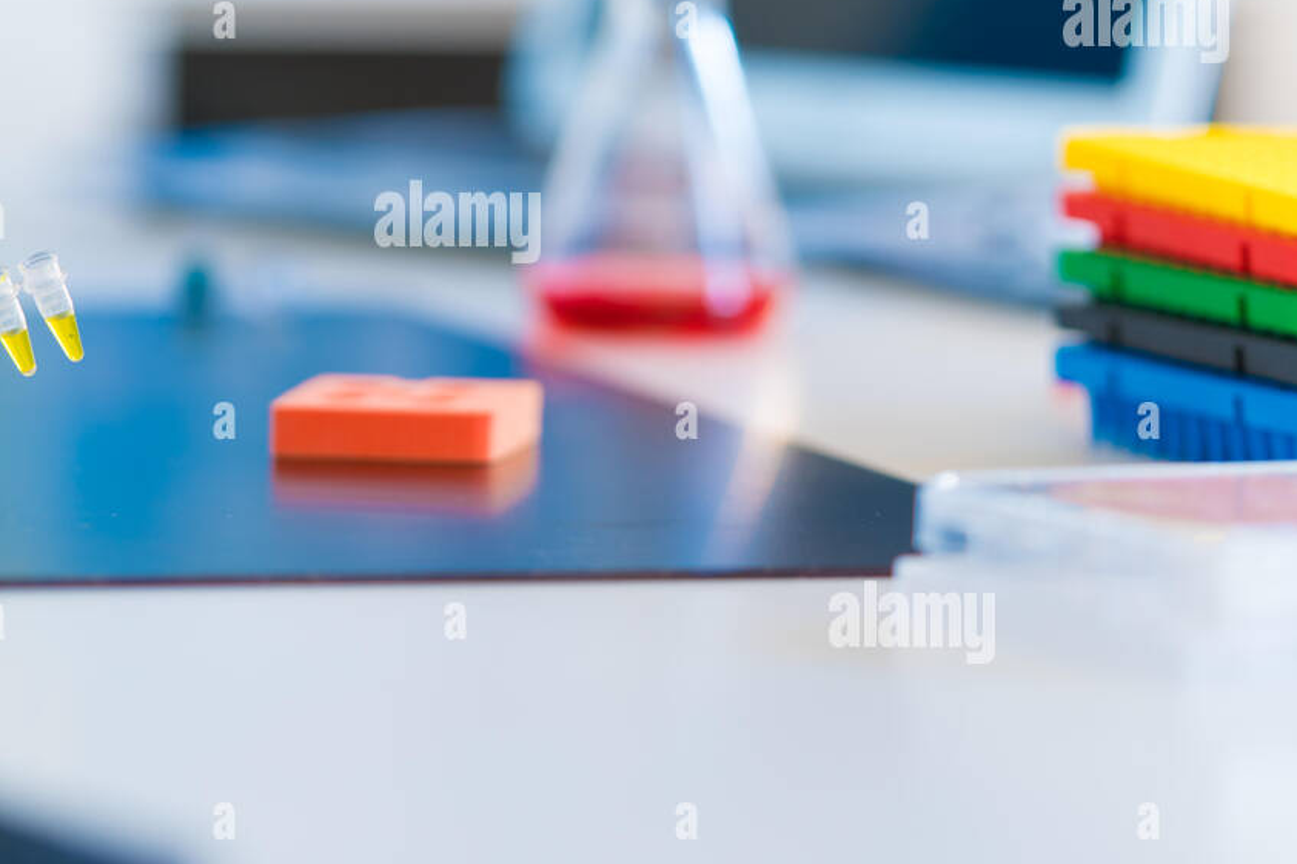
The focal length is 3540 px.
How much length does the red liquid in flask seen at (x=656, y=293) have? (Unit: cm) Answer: Approximately 6.5 cm
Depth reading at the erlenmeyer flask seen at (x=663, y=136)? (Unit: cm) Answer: Approximately 94.2 cm
